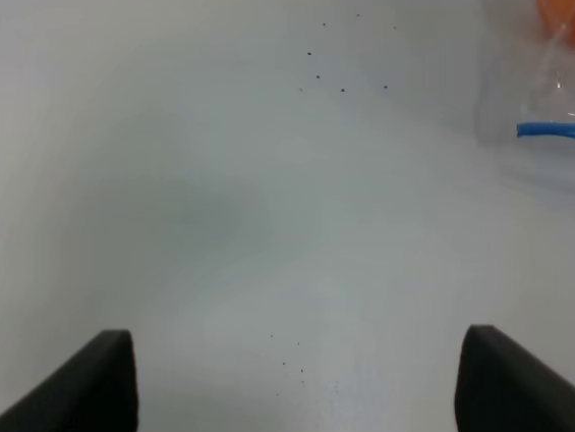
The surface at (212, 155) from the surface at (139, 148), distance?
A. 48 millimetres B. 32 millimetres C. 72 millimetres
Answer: A. 48 millimetres
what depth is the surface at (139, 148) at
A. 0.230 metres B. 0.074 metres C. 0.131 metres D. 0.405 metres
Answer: D. 0.405 metres
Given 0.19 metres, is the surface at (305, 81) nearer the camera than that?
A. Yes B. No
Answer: B. No
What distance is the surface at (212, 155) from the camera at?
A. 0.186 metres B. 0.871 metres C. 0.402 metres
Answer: C. 0.402 metres
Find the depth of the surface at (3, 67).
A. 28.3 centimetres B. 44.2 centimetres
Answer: B. 44.2 centimetres
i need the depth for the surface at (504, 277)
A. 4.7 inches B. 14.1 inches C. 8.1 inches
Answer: B. 14.1 inches
